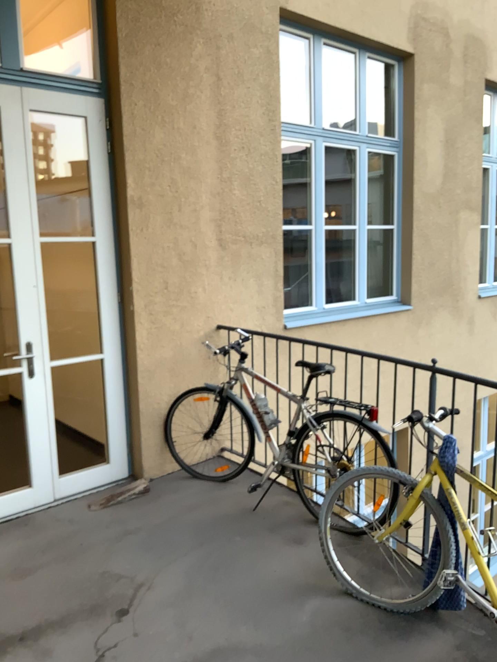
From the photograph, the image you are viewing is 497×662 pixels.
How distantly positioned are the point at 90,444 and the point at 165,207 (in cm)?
191

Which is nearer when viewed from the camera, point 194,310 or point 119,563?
point 119,563

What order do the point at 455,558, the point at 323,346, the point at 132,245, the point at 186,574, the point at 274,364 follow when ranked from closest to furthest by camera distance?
the point at 455,558 → the point at 186,574 → the point at 323,346 → the point at 132,245 → the point at 274,364

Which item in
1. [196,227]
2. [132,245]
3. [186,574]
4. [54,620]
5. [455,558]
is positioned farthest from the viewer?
[196,227]

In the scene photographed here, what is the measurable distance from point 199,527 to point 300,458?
0.76m

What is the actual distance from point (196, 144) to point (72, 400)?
224cm

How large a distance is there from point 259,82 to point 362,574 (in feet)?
11.3

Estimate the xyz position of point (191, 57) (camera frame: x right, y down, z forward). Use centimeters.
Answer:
(-39, -185, 384)

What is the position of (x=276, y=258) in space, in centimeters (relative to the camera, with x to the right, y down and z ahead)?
(24, -53, 448)

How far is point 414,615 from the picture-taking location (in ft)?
7.89

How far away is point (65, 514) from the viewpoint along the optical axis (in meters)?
3.45

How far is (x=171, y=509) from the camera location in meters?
3.47

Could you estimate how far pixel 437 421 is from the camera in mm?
2607

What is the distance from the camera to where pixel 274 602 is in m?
2.52

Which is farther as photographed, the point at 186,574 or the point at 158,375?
the point at 158,375

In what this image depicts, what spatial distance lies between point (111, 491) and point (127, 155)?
222 cm

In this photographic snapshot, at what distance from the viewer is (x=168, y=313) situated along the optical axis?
3934mm

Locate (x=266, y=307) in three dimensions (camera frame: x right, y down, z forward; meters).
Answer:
(0.15, -0.13, 4.48)

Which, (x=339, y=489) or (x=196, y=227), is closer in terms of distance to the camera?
(x=339, y=489)

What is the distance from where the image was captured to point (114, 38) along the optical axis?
348 cm

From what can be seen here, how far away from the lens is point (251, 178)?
4297 millimetres

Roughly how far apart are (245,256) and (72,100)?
64.2 inches

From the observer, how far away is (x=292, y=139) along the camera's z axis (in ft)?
15.7
